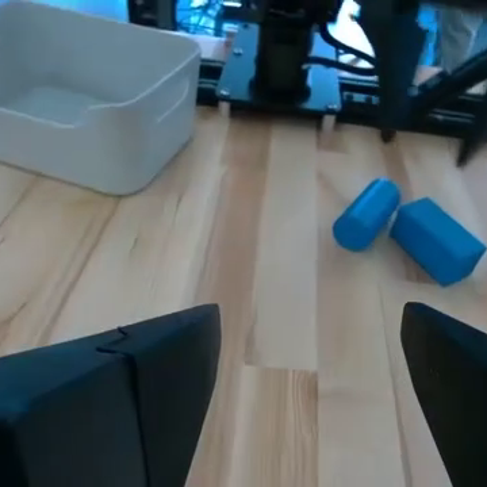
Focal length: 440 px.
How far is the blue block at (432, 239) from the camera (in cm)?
31.4
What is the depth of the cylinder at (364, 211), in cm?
32.4
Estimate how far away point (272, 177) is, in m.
0.38
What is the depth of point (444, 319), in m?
0.09
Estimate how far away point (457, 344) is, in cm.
8.0
